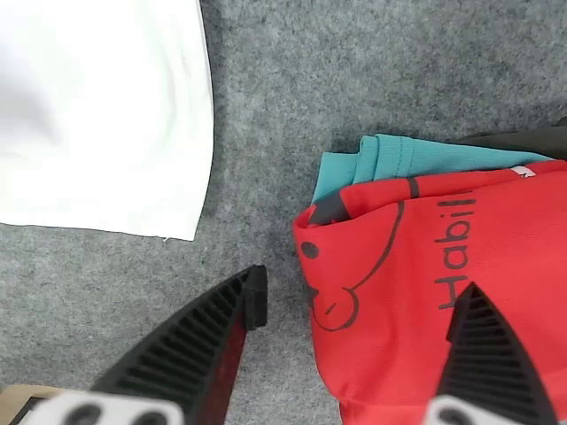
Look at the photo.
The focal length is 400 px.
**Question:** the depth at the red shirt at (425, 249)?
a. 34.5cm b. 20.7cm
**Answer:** b

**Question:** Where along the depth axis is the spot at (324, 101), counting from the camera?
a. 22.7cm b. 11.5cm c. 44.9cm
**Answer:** a

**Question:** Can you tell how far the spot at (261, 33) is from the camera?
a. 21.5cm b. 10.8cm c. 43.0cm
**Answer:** a

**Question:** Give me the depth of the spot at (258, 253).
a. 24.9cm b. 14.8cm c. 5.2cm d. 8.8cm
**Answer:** a

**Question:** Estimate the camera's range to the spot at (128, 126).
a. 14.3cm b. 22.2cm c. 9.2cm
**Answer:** b

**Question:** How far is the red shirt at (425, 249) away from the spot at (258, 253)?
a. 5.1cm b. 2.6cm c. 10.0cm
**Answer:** c

